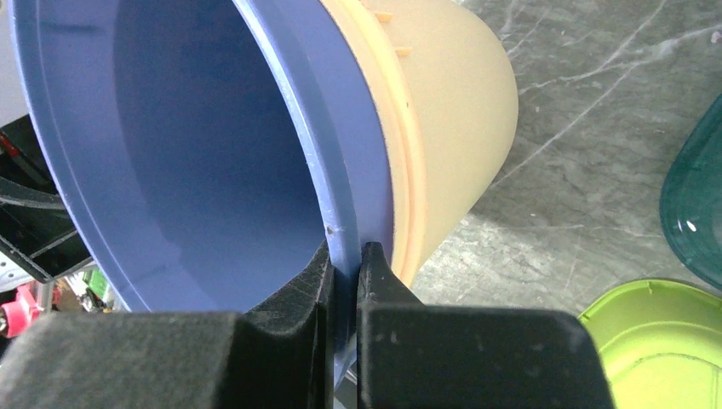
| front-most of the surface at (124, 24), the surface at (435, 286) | the surface at (124, 24) |
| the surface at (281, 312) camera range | 7.6 centimeters |
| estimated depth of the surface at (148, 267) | 26.1 centimeters |
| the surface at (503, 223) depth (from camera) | 40.0 centimeters |
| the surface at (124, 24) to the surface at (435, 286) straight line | 38.4 centimeters |
